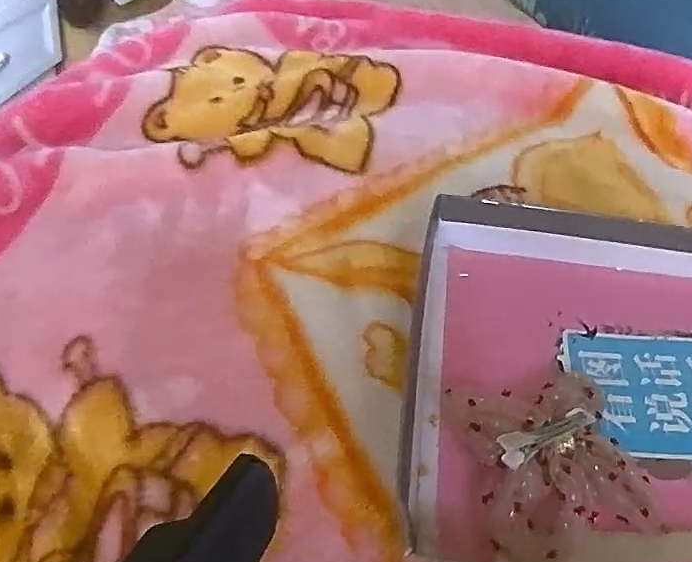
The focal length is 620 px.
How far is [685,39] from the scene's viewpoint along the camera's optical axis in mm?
529

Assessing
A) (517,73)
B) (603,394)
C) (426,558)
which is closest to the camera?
(426,558)

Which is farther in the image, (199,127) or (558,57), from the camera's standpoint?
(558,57)

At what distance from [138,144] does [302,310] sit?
0.214 meters

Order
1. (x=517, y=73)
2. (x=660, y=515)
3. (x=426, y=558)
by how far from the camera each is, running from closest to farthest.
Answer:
(x=426, y=558)
(x=660, y=515)
(x=517, y=73)

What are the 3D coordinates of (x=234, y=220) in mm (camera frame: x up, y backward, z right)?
(39, -397, -74)

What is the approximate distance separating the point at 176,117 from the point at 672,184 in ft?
1.334

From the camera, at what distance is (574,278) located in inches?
14.32

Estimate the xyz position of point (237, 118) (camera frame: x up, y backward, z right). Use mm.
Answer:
(128, -482, -92)

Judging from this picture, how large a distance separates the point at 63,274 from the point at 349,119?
259mm

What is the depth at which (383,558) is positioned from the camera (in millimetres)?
242

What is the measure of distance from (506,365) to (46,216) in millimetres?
316

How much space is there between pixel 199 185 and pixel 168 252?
0.065 metres

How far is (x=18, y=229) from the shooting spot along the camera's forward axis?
38.0 centimetres

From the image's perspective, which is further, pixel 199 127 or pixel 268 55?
pixel 268 55

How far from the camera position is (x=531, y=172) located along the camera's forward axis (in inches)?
17.92

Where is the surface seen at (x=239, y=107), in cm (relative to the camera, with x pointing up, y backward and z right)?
(13.8, -48.6, -9.2)

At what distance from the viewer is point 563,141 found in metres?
0.493

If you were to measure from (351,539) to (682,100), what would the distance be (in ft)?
1.633

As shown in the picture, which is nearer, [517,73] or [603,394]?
[603,394]

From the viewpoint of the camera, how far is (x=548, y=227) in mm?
364

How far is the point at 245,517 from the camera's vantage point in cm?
9.7

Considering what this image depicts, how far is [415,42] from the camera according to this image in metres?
0.599
